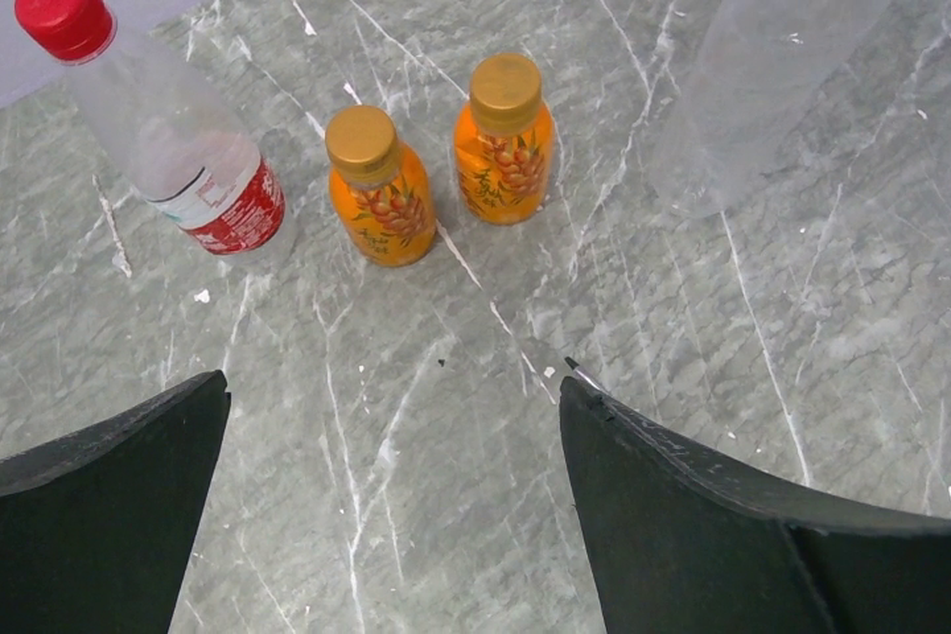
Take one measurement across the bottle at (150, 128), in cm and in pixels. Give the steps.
Real span ≈ 6.2 cm
Edge pixels: (113, 161), (206, 80)
Span in pixels = √((206 - 113)² + (161 - 80)²) = 123 px
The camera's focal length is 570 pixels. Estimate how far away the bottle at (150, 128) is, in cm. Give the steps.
Depth = focal length · real span / span in pixels = 570 · 6.2 / 123 = 28.7 cm
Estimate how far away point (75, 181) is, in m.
0.48
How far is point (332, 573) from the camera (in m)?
0.36
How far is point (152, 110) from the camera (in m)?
0.27
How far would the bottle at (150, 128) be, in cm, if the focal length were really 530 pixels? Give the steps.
Depth = focal length · real span / span in pixels = 530 · 6.2 / 123 = 26.7 cm
